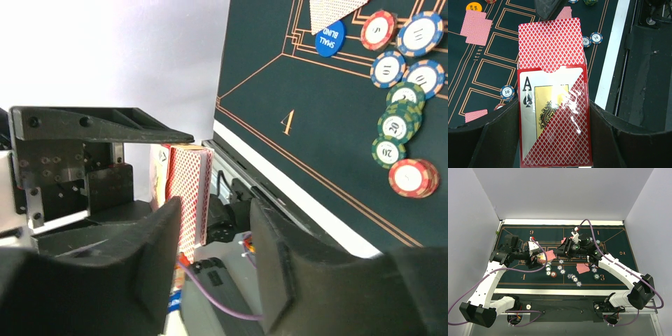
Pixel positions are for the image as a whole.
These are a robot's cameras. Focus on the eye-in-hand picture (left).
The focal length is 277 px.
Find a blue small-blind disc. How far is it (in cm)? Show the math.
Location: (329, 36)
Opposite edges: (316, 49), (345, 31)
Span in pixels = √((345 − 316)² + (49 − 31)²) = 34 px
Actual span ≈ 4.5 cm
Depth = focal length × actual span ÷ span in pixels = 277 × 4.5 ÷ 34 = 36.7 cm
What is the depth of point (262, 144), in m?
0.54
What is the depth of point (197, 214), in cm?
17.5
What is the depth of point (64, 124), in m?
0.20
